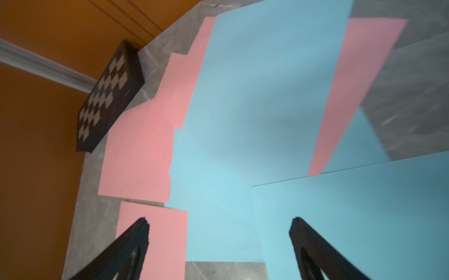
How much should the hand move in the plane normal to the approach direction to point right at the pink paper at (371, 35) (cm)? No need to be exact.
16 right; 10 up

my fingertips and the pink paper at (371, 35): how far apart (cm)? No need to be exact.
23

